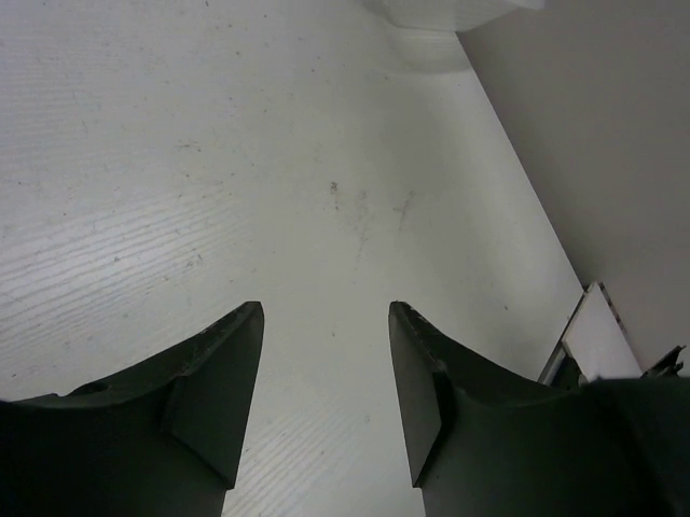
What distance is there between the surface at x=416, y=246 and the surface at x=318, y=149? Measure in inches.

Approximately 4.8 inches.

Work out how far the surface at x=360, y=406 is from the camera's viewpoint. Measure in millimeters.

Maybe 285 millimeters.

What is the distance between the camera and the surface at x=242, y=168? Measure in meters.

About 0.278 meters from the camera.

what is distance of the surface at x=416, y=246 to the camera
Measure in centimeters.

Around 37.9 centimeters.

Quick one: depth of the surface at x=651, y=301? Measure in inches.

Close to 24.0 inches.

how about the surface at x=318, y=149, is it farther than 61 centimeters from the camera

no

